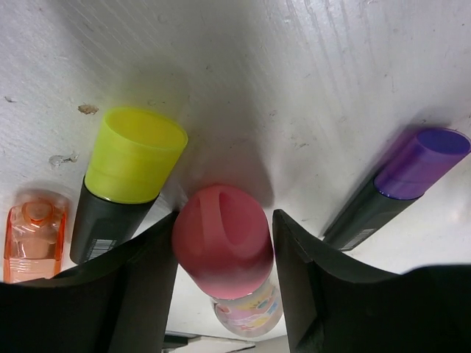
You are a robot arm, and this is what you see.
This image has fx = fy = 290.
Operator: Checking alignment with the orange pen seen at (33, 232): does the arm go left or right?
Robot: left
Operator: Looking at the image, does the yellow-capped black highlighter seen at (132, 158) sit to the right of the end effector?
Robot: no
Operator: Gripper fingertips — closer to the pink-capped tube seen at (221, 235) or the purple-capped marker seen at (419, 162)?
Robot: the pink-capped tube
